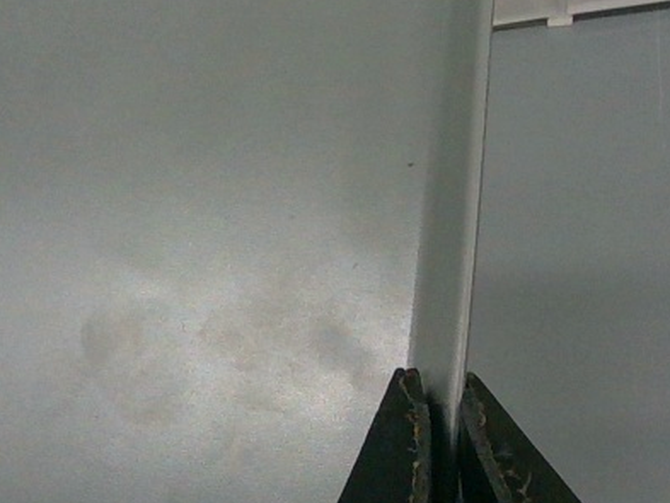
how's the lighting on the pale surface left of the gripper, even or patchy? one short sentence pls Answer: It's patchy, with a bright glare toward the lower left and dimmer areas toward the top.
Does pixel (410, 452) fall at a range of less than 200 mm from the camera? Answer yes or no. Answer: Yes.
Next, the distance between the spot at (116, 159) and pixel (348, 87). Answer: 45 mm.
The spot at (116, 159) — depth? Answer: 128 mm.
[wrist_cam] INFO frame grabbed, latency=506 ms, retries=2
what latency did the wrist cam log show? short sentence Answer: The log shows a latency of 506 ms.
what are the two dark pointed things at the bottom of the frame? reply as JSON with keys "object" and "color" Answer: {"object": "gripper fingers", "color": "black"}
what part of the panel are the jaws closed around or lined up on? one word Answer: edge
